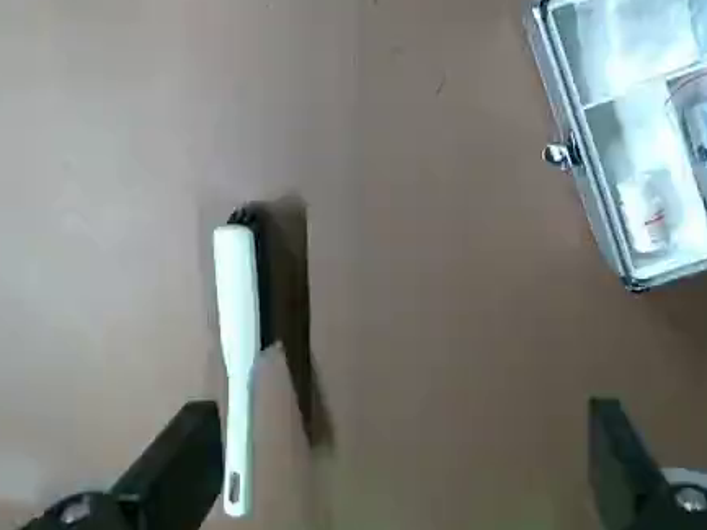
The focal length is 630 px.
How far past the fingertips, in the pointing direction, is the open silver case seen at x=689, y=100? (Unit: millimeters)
361 mm
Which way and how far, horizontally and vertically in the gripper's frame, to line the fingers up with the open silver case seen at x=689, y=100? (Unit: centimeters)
20 cm to the right and 8 cm up
